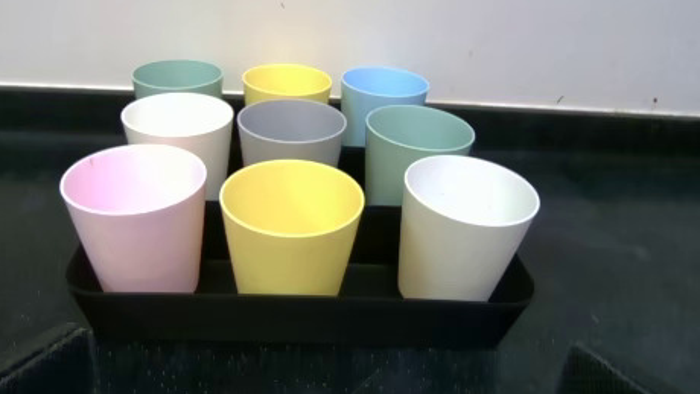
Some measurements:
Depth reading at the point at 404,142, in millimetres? 372
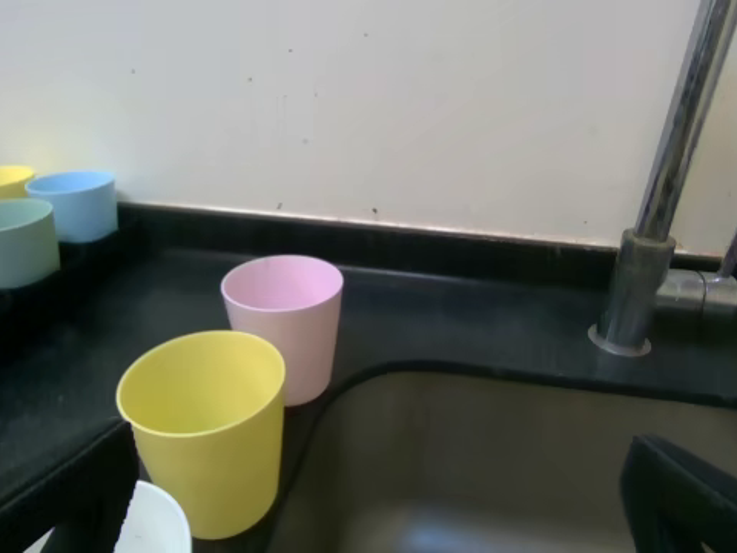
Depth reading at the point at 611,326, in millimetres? 396
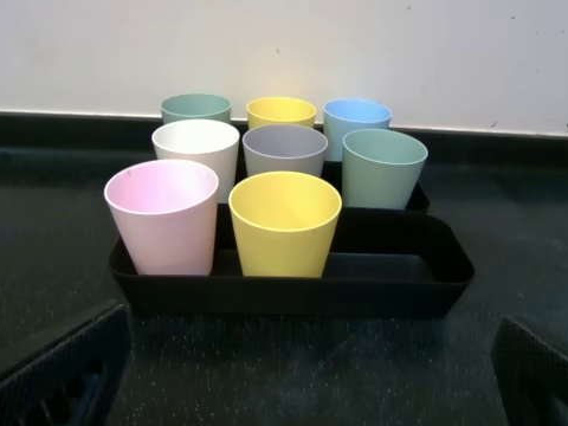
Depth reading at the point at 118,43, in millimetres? 432
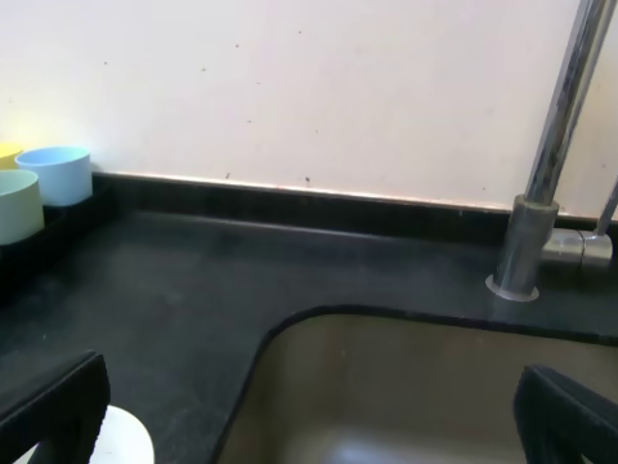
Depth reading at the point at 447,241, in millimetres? 492
